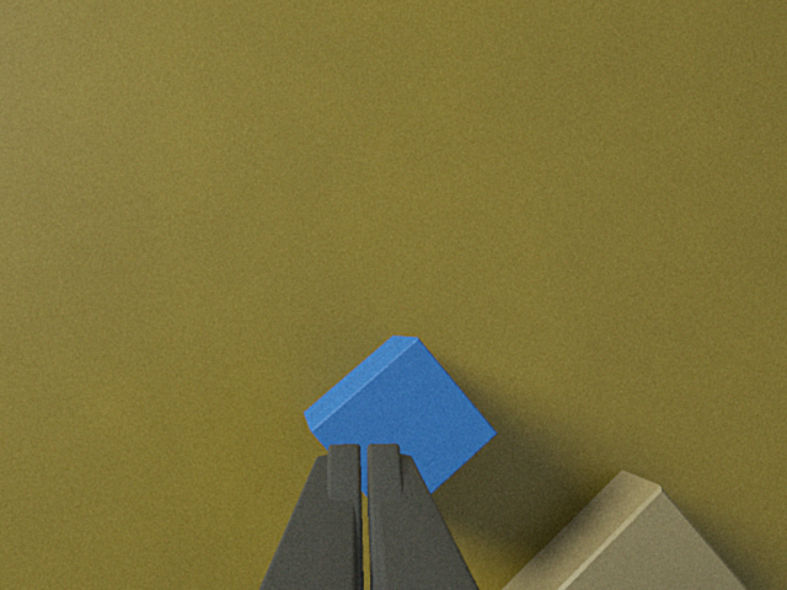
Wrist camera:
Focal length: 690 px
- gripper approach offset of the block at <402, 412>: 3 cm.
- closest to fingertips between the surface at <122, 500> and the surface at <46, 118>: The surface at <122, 500>.
- sideways and up-down fingertip shift to the surface at <79, 203>: 7 cm left and 2 cm up.
- the block at <402, 412> lateral offset from the fingertips: 1 cm right.
